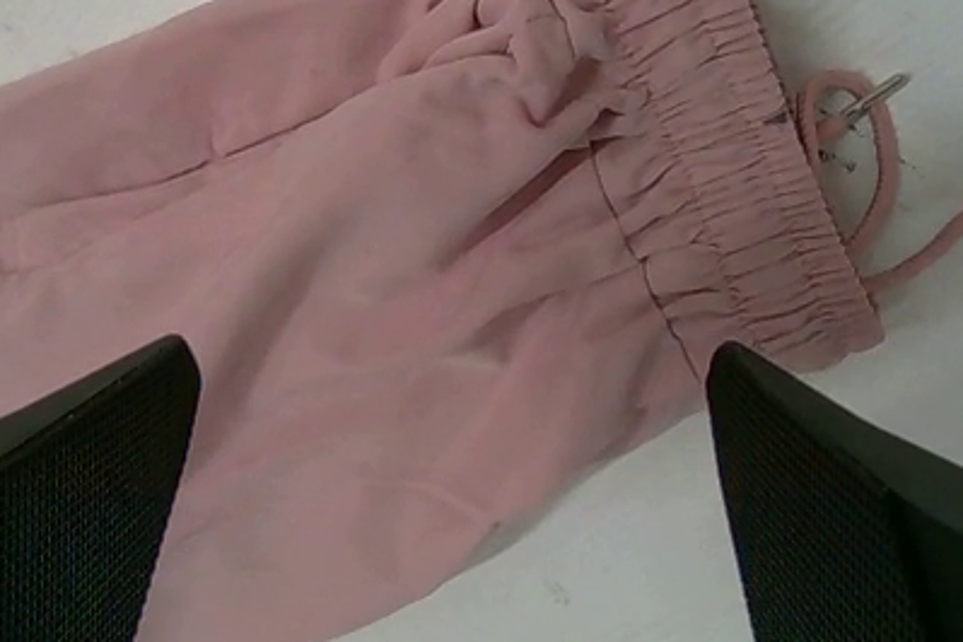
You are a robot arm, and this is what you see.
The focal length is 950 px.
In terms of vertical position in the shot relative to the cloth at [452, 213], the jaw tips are further down.
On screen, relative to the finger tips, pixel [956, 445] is lower.
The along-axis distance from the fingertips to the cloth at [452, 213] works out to 7.9 centimetres.
